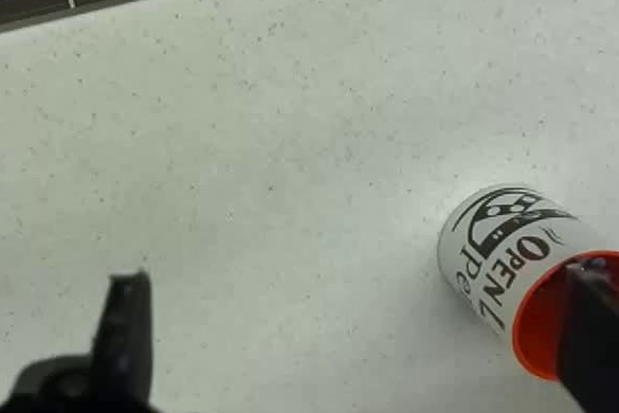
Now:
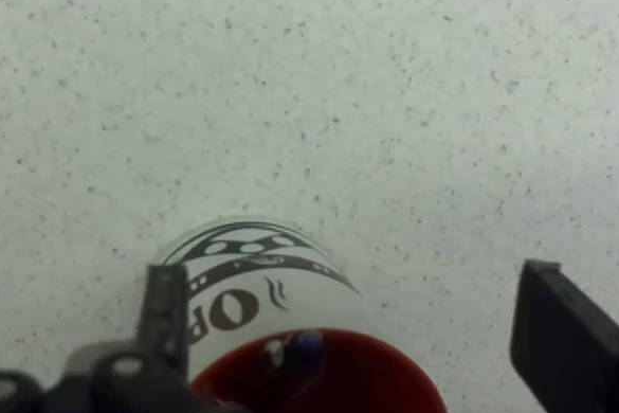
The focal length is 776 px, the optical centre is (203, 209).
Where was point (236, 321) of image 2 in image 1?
[539, 254]
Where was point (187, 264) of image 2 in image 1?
[476, 224]
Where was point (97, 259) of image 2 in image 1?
[414, 226]
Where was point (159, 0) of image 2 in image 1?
[439, 82]
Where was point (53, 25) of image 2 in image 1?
[383, 109]
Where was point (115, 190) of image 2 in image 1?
[421, 186]
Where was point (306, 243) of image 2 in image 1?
[542, 197]
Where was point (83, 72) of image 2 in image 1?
[400, 129]
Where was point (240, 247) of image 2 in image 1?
[509, 208]
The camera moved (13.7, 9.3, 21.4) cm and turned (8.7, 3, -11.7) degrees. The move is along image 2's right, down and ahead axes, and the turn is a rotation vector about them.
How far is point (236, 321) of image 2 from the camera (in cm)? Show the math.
In image 1: (539, 254)
Lens distortion: small
With the camera's turn undone = (539, 254) rotated by (-8.7, -3, 11.7) degrees = (472, 435)
Shift in x = 472 − 236 = 236 px
Pixels from centre = 472 − 203 = 269 px
Depth = (focal length × move right − pixels from centre × move ahead) / shift = (776 × 13.7 − 269 × 21.4) / 236 = (10631.2 − 5756.6) / 236 = 4874.6 / 236 = 20.7 cm
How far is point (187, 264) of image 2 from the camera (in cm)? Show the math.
In image 1: (476, 224)
Lens distortion: small
With the camera's turn undone = (476, 224) rotated by (-8.7, -3, 11.7) degrees = (416, 393)
Shift in x = 416 − 187 = 229 px
Pixels from centre = 416 − 203 = 213 px
Depth = (focal length × move right − pixels from centre × move ahead) / shift = (776 × 13.7 − 213 × 21.4) / 229 = (10631.2 − 4558.2) / 229 = 6073 / 229 = 26.5 cm
